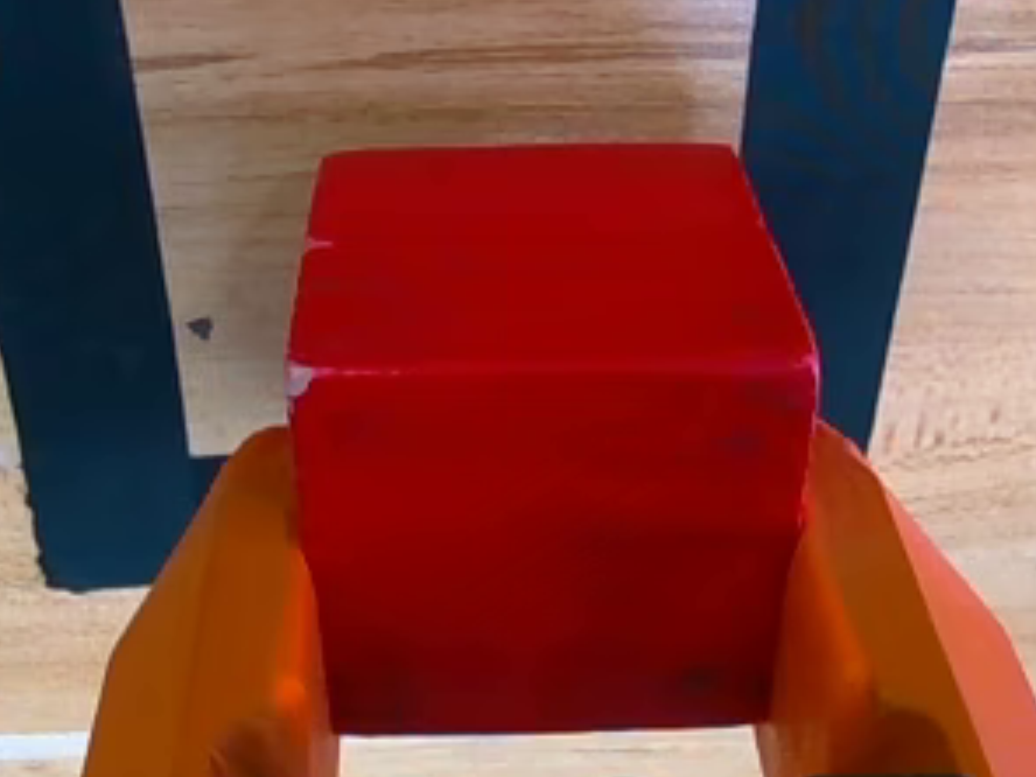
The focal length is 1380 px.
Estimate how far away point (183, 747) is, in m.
0.10
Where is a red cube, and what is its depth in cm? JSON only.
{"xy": [547, 344], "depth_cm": 10.5}
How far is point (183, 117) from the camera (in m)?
0.14
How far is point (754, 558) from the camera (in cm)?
11.5
